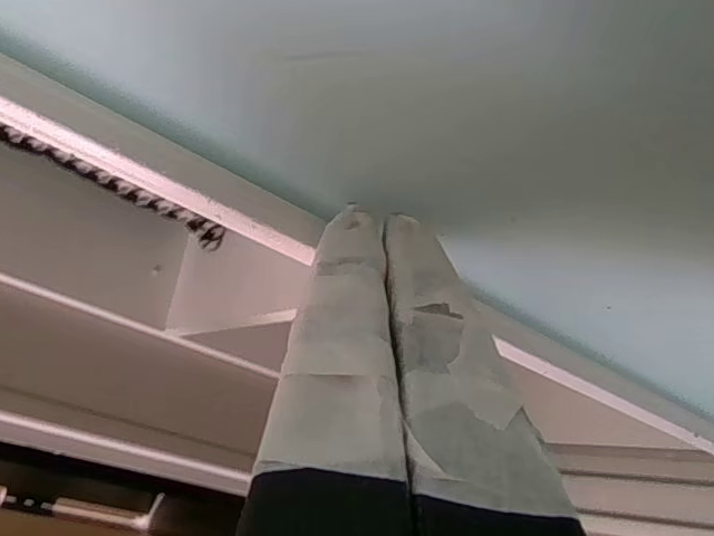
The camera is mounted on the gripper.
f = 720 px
What is the distance between the camera and the spot at (140, 286)? Answer: approx. 26.1 inches
What is the distance between the camera and the spot at (34, 308)? Answer: approx. 25.5 inches
What is the distance between the camera and the spot at (126, 371)? Answer: approx. 27.0 inches
What is the distance between the camera and the spot at (153, 452)? Answer: approx. 26.3 inches
What is the distance between the camera and the spot at (151, 391)? Answer: approx. 27.3 inches
